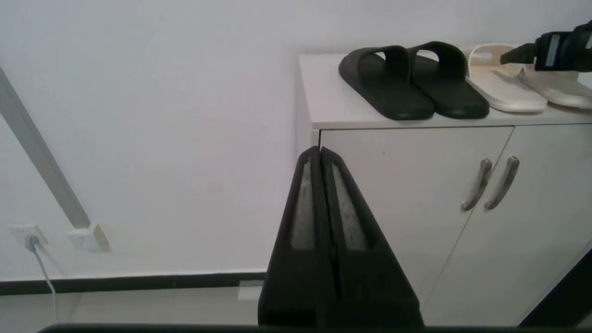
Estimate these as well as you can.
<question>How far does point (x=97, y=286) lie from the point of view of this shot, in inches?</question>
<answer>about 34.4 in</answer>
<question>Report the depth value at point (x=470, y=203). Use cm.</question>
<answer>about 42.3 cm</answer>
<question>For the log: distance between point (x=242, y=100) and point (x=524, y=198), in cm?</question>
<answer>about 50.1 cm</answer>
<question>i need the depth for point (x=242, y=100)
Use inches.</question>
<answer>about 23.2 in</answer>
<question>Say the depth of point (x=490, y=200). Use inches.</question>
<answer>about 16.8 in</answer>
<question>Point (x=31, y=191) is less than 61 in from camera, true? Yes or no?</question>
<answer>yes</answer>
